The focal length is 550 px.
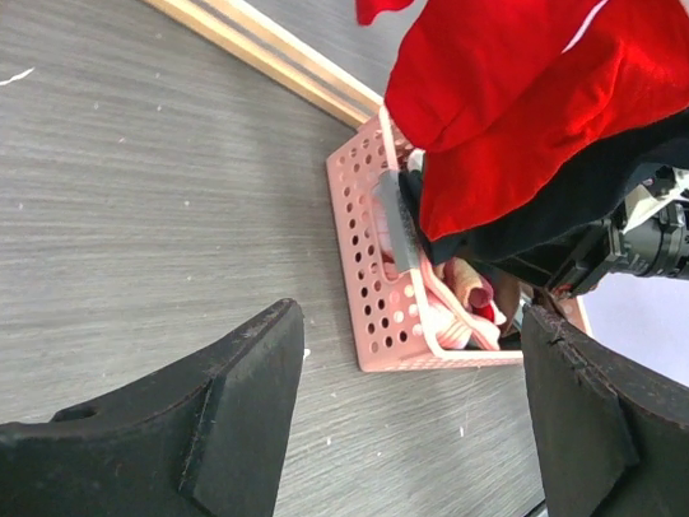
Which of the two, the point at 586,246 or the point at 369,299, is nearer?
the point at 586,246

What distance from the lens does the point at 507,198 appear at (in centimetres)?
27.0

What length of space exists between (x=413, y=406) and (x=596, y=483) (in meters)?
0.392

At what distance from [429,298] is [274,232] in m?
0.127

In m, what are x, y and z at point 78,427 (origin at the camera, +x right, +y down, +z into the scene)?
(-0.031, 0.020, 0.071)

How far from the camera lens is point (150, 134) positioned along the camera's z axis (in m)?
0.383

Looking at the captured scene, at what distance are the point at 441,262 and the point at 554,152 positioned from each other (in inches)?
6.18

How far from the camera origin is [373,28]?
651 mm

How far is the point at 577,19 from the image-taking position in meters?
0.228

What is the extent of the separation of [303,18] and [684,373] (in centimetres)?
65.9

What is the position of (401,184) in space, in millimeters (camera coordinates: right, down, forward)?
(44, -56, 412)

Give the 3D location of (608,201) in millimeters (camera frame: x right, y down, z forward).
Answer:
(140, -30, 275)

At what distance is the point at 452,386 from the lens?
508 mm

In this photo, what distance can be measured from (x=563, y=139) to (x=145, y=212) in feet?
0.828

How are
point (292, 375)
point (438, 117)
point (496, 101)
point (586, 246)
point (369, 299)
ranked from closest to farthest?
1. point (292, 375)
2. point (496, 101)
3. point (438, 117)
4. point (586, 246)
5. point (369, 299)

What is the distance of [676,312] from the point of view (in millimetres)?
704

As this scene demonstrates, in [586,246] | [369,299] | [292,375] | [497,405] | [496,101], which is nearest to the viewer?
[292,375]

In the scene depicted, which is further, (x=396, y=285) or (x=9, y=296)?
(x=396, y=285)

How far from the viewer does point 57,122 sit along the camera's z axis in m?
0.342

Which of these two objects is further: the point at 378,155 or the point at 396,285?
the point at 378,155

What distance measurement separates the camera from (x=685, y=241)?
1.100ft

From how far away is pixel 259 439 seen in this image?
0.111 m

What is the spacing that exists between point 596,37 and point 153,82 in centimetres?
29.8
